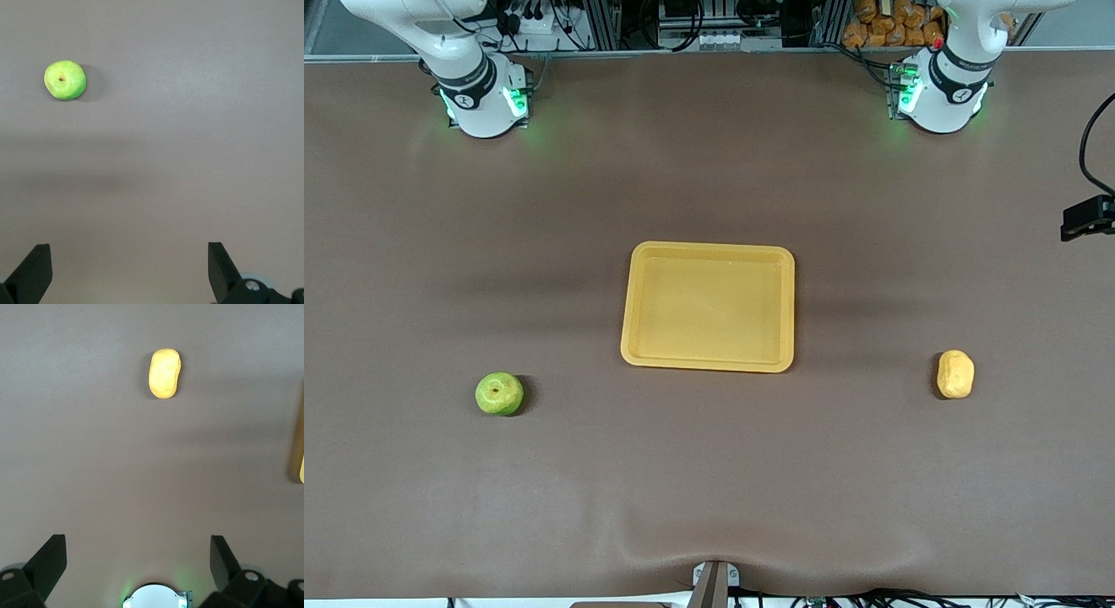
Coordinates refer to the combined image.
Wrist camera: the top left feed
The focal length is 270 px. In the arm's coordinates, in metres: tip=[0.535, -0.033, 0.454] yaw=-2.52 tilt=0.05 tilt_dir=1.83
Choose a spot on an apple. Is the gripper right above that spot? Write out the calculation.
Apple: at (65, 80)
Spot straight below the gripper: (144, 145)
Gap right in the picture ≈ -0.155 m
Gap up in the picture ≈ 0.141 m
Picture right, in the arm's axes = (cos(yaw), sin(yaw)) = (cos(-2.52), sin(-2.52)) = (-0.813, -0.582)
Picture up, in the arm's axes = (-sin(yaw), cos(yaw)) = (0.582, -0.813)
Move = gap right · picture right + gap up · picture up = -0.155 · (-0.813, -0.582) + 0.141 · (0.582, -0.813) = (0.208, -0.024) m
New position = tip + move = (0.535, -0.033) + (0.208, -0.024) = (0.743, -0.057) m
Distance to move = √(0.208² + (-0.024)²) = 0.209 m
Lined up (within 0.02 m)? 0.209 ≥ 0.02, so no
